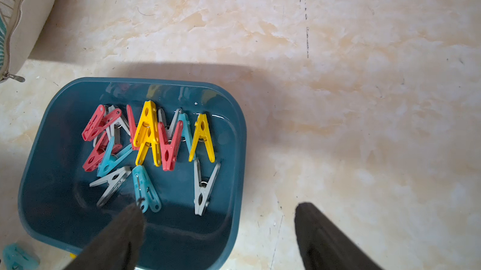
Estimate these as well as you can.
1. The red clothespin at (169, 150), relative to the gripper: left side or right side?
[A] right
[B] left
B
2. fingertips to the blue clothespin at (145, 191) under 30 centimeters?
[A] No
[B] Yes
B
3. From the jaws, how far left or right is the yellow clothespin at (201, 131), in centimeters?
1.8 centimeters left
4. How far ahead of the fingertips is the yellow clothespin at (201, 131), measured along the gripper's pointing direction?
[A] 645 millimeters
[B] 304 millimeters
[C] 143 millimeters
C
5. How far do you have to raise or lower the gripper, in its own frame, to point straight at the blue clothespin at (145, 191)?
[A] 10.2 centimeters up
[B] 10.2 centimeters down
B
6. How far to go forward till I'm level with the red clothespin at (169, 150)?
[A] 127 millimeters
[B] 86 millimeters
A
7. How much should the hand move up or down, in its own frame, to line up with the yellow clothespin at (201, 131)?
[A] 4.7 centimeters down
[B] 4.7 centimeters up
A
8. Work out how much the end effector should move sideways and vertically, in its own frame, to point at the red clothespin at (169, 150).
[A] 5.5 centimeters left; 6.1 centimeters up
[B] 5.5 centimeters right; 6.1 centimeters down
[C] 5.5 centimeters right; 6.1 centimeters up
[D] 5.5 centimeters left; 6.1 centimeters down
D
